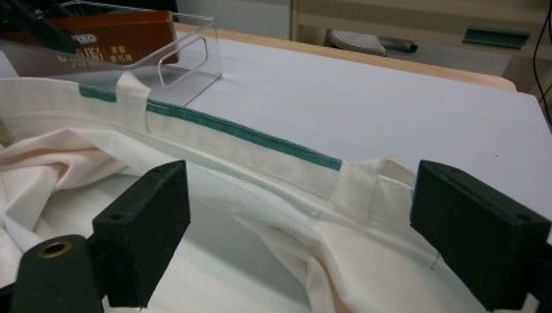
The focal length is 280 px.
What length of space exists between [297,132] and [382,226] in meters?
0.163

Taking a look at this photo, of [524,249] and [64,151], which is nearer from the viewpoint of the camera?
[524,249]

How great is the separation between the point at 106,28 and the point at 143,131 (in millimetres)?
215

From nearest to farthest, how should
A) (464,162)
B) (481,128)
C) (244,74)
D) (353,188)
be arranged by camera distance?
(353,188), (464,162), (481,128), (244,74)

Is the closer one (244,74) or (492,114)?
(492,114)

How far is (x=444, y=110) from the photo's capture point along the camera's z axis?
1.095 ft

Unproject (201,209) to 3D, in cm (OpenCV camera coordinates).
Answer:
(-5.9, 4.2, 22.6)

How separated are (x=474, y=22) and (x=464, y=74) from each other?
98.0 cm

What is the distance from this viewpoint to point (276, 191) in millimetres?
187

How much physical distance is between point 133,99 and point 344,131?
0.204m

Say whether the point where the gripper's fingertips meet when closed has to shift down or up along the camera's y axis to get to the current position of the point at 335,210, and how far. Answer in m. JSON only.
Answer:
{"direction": "down", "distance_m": 0.027}

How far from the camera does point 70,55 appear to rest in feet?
0.961

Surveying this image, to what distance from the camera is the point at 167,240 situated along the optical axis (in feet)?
0.261

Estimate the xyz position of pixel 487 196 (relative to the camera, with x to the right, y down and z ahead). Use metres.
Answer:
(0.057, 0.011, 0.076)

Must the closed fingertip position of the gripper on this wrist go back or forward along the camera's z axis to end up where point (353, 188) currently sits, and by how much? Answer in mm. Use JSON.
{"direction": "forward", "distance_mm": 52}

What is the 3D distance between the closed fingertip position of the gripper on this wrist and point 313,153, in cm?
7.0

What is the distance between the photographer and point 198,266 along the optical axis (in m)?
0.191

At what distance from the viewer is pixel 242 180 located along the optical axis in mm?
196

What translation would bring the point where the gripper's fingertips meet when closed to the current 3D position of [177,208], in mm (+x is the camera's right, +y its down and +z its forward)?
(-39, 9, -25)

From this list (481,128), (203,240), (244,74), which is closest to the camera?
(203,240)

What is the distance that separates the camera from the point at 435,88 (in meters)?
0.374

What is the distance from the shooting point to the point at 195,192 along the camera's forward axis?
177mm

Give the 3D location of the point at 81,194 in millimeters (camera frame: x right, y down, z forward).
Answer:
(-164, 33, 237)

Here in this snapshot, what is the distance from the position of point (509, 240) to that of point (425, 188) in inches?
1.26

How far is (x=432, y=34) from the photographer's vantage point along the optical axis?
124.6cm

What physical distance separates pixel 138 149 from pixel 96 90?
5.8cm

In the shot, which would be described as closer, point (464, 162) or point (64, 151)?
point (64, 151)
